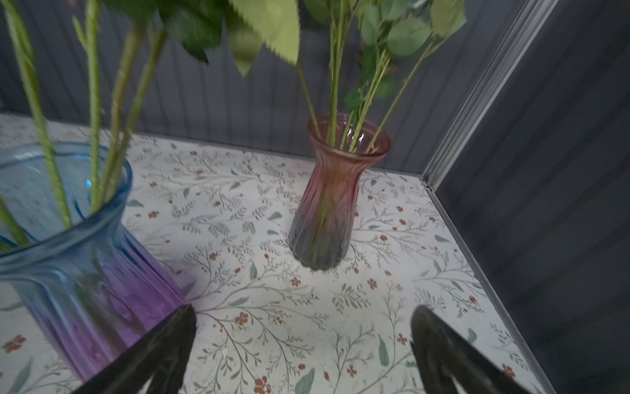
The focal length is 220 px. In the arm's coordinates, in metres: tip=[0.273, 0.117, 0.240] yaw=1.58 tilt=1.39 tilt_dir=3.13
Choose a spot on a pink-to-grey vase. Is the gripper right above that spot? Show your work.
Pink-to-grey vase: at (327, 212)
Where the gripper would land: below the image
Gap right in the image ≈ 0.048 m
Gap up in the image ≈ 0.177 m
Image right, in the arm's axes = (cos(yaw), sin(yaw)) = (cos(1.58), sin(1.58)) = (-0.009, 1.000)
Image up, in the arm's axes = (-sin(yaw), cos(yaw)) = (-1.000, -0.009)
Move = gap right × image right + gap up × image up = 0.048 × (-0.009, 1.000) + 0.177 × (-1.000, -0.009) = (-0.177, 0.046) m
Target = tip + move = (0.273, 0.117) + (-0.177, 0.046) = (0.096, 0.163) m
Distance to move = √((-0.177)² + 0.046²) = 0.183 m
Lined up (within 0.02 m)? 0.183 ≥ 0.02, so no
